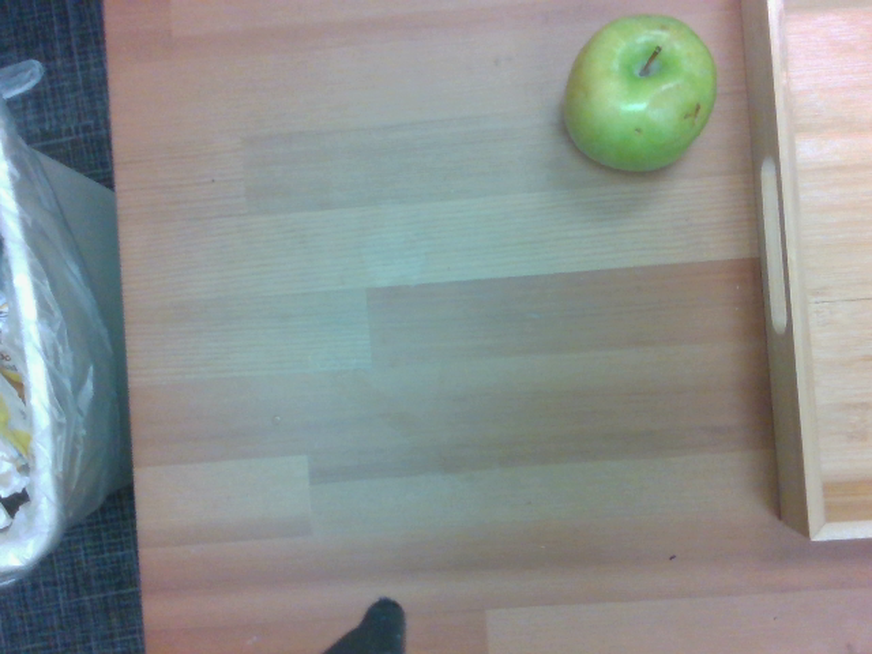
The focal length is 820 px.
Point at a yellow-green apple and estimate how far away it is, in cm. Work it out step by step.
Position in the image: (642, 91)
Edges: (575, 60), (705, 124)
Span in pixels = sqrt((705 - 575)^2 + (124 - 60)^2) = 145 px
Actual span ≈ 6.7 cm
Depth = focal length * actual span / span in pixels = 820 * 6.7 / 145 = 37.9 cm
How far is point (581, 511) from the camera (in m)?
0.421
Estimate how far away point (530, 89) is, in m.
0.432
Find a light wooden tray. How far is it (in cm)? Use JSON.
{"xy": [797, 286], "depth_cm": 38.8}
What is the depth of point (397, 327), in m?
0.430
